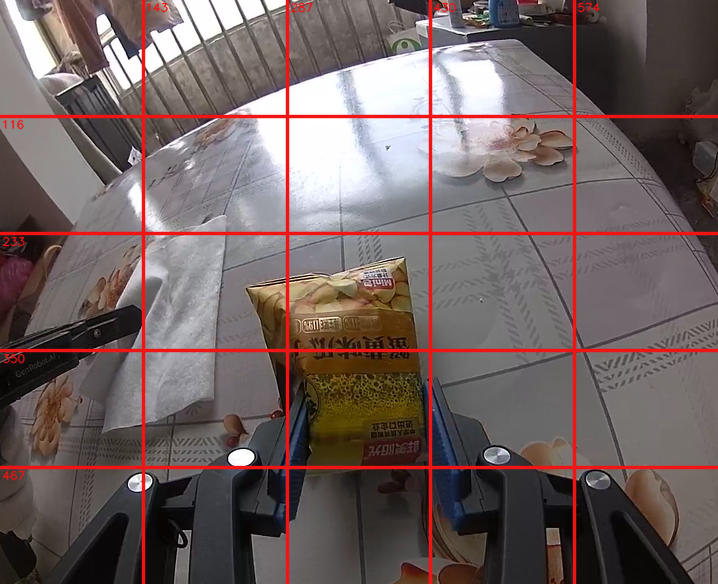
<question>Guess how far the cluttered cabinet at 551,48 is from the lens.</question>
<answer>About 28.6 in.</answer>
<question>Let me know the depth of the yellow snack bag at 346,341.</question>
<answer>About 4.6 in.</answer>
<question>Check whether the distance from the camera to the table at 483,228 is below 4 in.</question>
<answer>No.</answer>
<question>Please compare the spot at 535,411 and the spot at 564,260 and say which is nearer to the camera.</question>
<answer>The spot at 535,411.</answer>
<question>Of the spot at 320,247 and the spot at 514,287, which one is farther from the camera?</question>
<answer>The spot at 320,247.</answer>
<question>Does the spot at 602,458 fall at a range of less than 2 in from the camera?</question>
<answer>No.</answer>
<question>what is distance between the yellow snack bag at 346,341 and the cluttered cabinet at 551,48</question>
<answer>About 44.0 in.</answer>
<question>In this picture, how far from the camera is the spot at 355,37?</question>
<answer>About 70.5 in.</answer>
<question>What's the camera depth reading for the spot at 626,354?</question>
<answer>About 4.4 in.</answer>
